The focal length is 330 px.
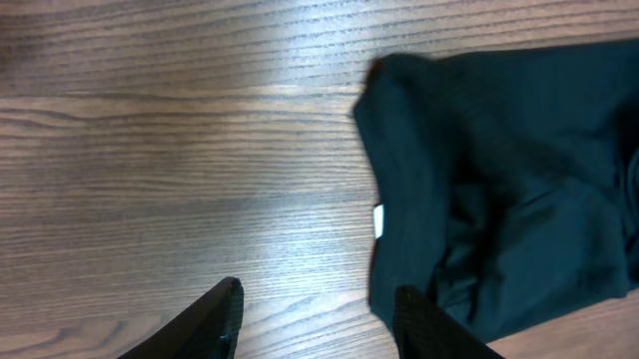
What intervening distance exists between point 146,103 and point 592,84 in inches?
12.21

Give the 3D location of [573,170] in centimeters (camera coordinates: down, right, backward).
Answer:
(-0.8, 20.6, -26.2)

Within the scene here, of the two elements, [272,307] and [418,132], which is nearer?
[418,132]

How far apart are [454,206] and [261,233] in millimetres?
152

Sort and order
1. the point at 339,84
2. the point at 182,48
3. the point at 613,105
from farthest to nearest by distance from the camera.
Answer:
the point at 613,105, the point at 339,84, the point at 182,48

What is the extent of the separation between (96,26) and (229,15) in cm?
7.0

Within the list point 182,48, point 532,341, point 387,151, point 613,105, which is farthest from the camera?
point 532,341

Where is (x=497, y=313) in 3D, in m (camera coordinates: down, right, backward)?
(0.121, 0.160, -0.292)

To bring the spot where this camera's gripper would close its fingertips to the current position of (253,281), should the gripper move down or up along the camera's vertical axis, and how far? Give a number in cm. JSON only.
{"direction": "down", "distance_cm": 4.4}

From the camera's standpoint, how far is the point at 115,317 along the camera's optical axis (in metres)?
0.236

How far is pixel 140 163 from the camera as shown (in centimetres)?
20.1

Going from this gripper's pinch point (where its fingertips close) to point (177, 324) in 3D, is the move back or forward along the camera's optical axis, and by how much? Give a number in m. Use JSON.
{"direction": "back", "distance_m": 0.030}

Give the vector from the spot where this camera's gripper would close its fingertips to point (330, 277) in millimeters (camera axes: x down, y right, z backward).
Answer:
(44, 9, -163)

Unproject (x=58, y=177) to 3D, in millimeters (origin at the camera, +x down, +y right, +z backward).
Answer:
(-2, -160, -195)

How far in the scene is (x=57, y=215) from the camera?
203 mm

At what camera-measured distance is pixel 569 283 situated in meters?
0.309

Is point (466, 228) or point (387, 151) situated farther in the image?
point (466, 228)

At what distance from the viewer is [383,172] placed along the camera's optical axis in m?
0.233

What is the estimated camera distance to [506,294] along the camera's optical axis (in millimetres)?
285

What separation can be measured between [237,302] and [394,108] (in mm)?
165

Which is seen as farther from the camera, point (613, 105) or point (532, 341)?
point (532, 341)

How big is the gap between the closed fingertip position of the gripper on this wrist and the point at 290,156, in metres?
0.133

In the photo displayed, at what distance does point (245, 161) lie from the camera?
8.37 inches

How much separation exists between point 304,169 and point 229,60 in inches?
3.24

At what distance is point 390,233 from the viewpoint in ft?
0.828

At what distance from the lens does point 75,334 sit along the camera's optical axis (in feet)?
0.771

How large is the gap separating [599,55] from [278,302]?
0.989ft
